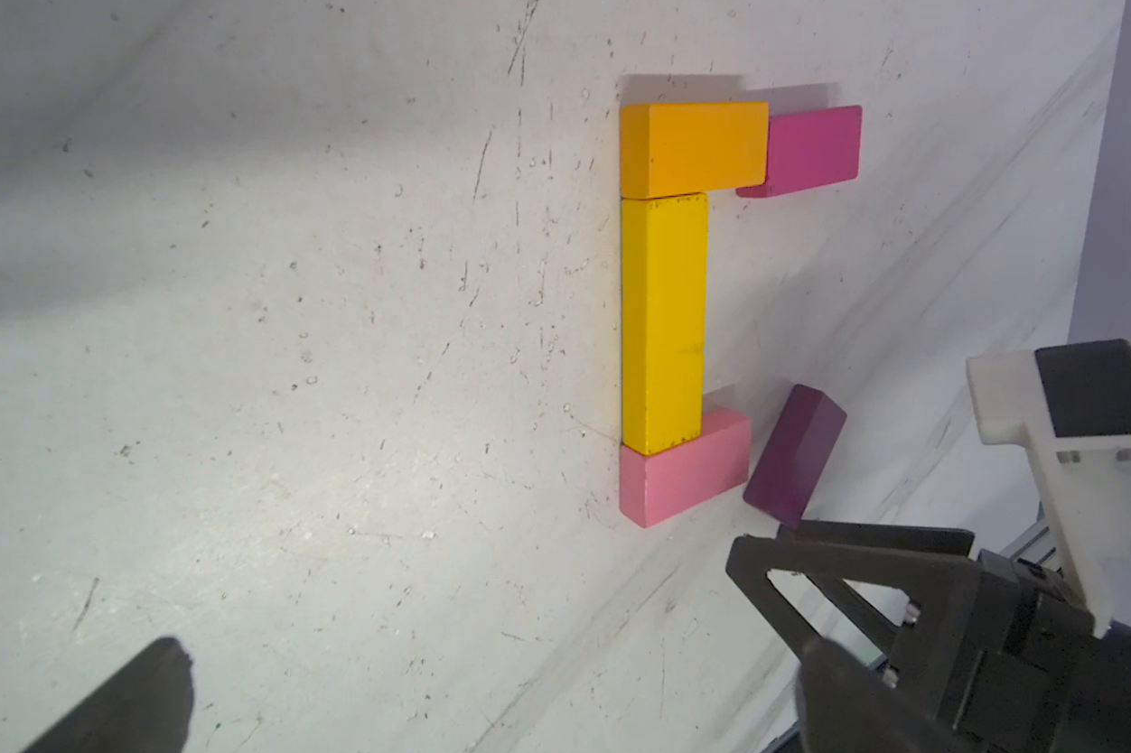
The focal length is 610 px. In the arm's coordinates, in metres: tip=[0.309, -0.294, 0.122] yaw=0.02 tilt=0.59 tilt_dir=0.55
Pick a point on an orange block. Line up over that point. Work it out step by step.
Orange block: pixel (688, 146)
Spot straight below the gripper: (329, 450)
Gap right in the image: about 0.125 m
Gap up in the image: about 0.087 m
Image right, in the arm's axes = (cos(yaw), sin(yaw)) = (cos(0.02), sin(0.02)) = (1.000, 0.020)
Image up, in the arm's axes = (-sin(yaw), cos(yaw)) = (-0.020, 1.000)
Move = gap right * image right + gap up * image up = 0.125 * (1.000, 0.020) + 0.087 * (-0.020, 1.000) = (0.123, 0.089) m
New position = tip + move = (0.309, -0.294) + (0.123, 0.089) = (0.432, -0.205) m
Distance to move = sqrt(0.123^2 + 0.089^2) = 0.152 m
Lined up already (within 0.02 m)? 0.152 >= 0.02, so no
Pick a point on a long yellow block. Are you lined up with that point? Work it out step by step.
Long yellow block: pixel (662, 320)
Spot straight below the gripper: (329, 450)
Gap right in the image: about 0.119 m
Gap up in the image: about 0.029 m
Image right, in the arm's axes = (cos(yaw), sin(yaw)) = (cos(0.02), sin(0.02)) = (1.000, 0.020)
Image up, in the arm's axes = (-sin(yaw), cos(yaw)) = (-0.020, 1.000)
Move = gap right * image right + gap up * image up = 0.119 * (1.000, 0.020) + 0.029 * (-0.020, 1.000) = (0.118, 0.031) m
New position = tip + move = (0.309, -0.294) + (0.118, 0.031) = (0.427, -0.263) m
Distance to move = sqrt(0.118^2 + 0.031^2) = 0.122 m
Lined up (within 0.02 m)? 0.122 >= 0.02, so no
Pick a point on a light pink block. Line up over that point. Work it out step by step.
Light pink block: pixel (681, 476)
Spot straight below the gripper: (329, 450)
Gap right in the image: about 0.135 m
Gap up in the image: about -0.033 m
Image right, in the arm's axes = (cos(yaw), sin(yaw)) = (cos(0.02), sin(0.02)) = (1.000, 0.020)
Image up, in the arm's axes = (-sin(yaw), cos(yaw)) = (-0.020, 1.000)
Move = gap right * image right + gap up * image up = 0.135 * (1.000, 0.020) + (-0.033) * (-0.020, 1.000) = (0.136, -0.030) m
New position = tip + move = (0.309, -0.294) + (0.136, -0.030) = (0.445, -0.324) m
Distance to move = sqrt(0.136^2 + (-0.030)^2) = 0.139 m
Lined up already (within 0.02 m)? 0.139 >= 0.02, so no
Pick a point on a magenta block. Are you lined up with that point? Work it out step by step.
Magenta block: pixel (813, 143)
Spot straight below the gripper: (329, 450)
Gap right in the image: about 0.195 m
Gap up in the image: about 0.090 m
Image right, in the arm's axes = (cos(yaw), sin(yaw)) = (cos(0.02), sin(0.02)) = (1.000, 0.020)
Image up, in the arm's axes = (-sin(yaw), cos(yaw)) = (-0.020, 1.000)
Move = gap right * image right + gap up * image up = 0.195 * (1.000, 0.020) + 0.090 * (-0.020, 1.000) = (0.193, 0.094) m
New position = tip + move = (0.309, -0.294) + (0.193, 0.094) = (0.502, -0.200) m
Distance to move = sqrt(0.193^2 + 0.094^2) = 0.215 m
Lined up (within 0.02 m)? 0.215 >= 0.02, so no
